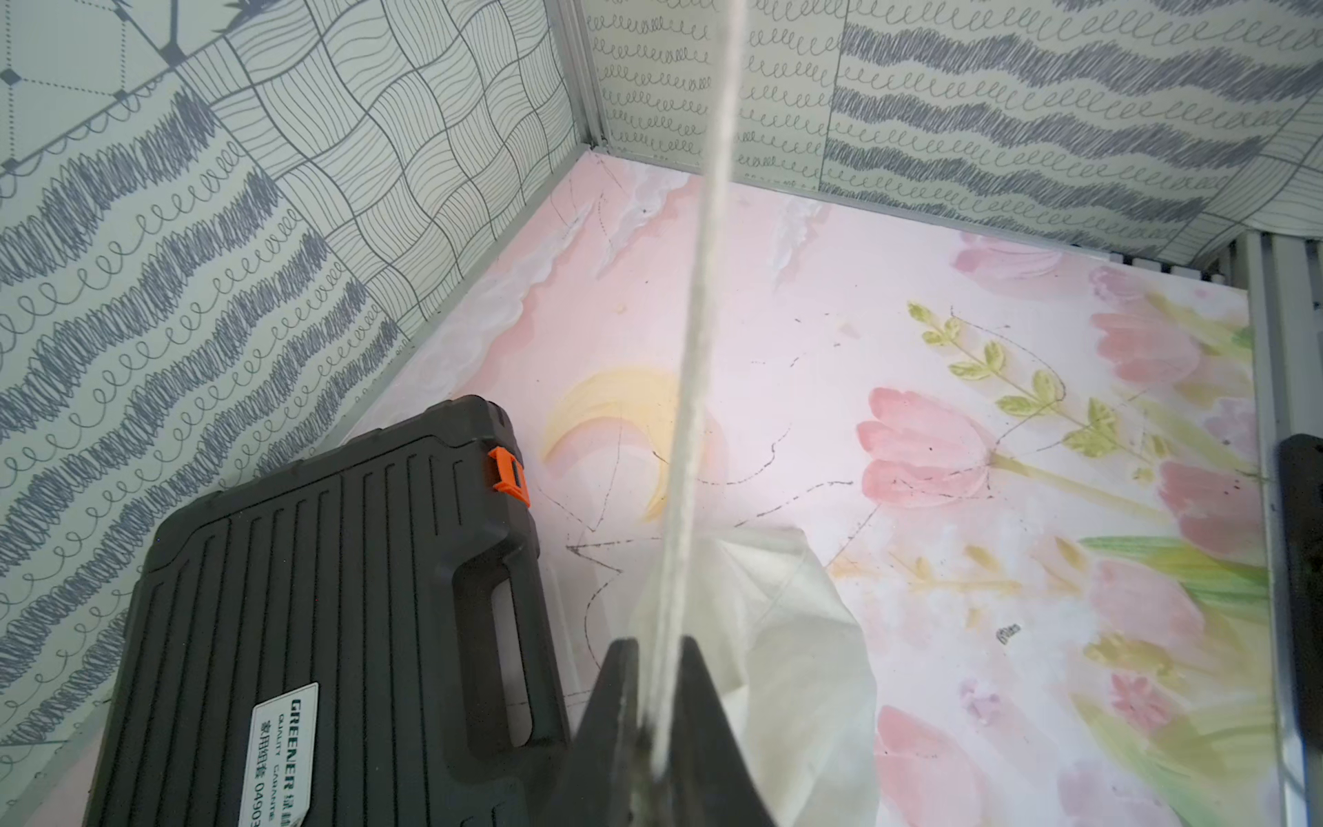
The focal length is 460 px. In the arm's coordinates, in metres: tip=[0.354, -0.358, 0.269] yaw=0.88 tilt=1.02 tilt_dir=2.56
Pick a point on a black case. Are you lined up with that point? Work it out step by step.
Black case: at (328, 575)
Where the gripper would land if it went straight down: (724, 691)
Gap right in the image ≈ -0.256 m
Gap up in the image ≈ 0.065 m
Image right, in the arm's axes = (cos(yaw), sin(yaw)) = (cos(0.88), sin(0.88)) = (0.637, 0.771)
Image up, in the arm's axes = (-sin(yaw), cos(yaw)) = (-0.771, 0.637)
Move = gap right * image right + gap up * image up = -0.256 * (0.637, 0.771) + 0.065 * (-0.771, 0.637) = (-0.213, -0.156) m
Goal = tip + move = (0.354, -0.358) + (-0.213, -0.156) = (0.141, -0.514) m
Distance to move = sqrt((-0.213)^2 + (-0.156)^2) = 0.264 m
Lined up (within 0.02 m)? 0.264 >= 0.02, so no
